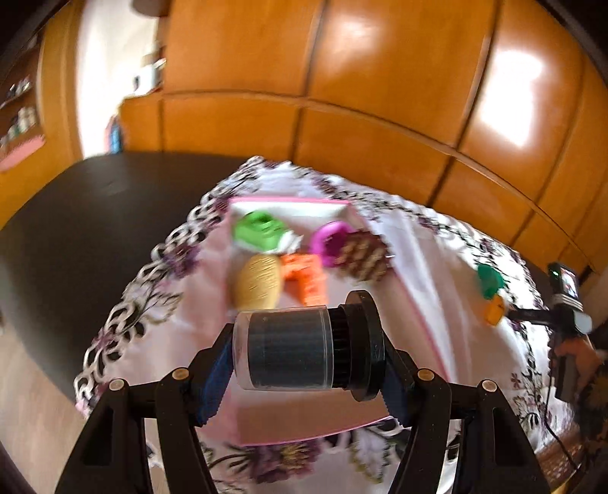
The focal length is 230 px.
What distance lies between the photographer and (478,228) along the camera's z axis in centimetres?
54.8

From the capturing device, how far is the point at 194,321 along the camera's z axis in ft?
0.654

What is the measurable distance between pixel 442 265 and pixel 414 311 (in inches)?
6.86

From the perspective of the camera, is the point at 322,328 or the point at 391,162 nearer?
the point at 322,328

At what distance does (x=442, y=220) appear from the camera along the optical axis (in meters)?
0.466

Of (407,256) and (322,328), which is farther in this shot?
(407,256)

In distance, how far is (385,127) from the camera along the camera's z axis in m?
0.429

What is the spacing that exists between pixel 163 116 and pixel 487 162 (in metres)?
0.855

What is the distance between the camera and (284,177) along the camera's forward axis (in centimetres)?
43.3

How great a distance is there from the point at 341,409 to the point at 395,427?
0.054m

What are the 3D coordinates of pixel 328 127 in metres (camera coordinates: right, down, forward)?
(0.059, -0.307, 0.451)

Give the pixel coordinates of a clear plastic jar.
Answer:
(283, 350)

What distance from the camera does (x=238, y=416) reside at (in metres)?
0.147

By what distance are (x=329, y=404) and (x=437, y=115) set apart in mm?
570

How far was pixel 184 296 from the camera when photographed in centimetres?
21.8

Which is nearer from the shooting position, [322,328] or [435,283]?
[322,328]

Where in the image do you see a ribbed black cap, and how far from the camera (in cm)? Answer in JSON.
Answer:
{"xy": [361, 346], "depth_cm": 8.8}

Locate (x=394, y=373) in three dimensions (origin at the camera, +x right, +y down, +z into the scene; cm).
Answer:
(3.4, 3.9, 7.4)

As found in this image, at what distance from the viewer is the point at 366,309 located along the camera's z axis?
96 millimetres
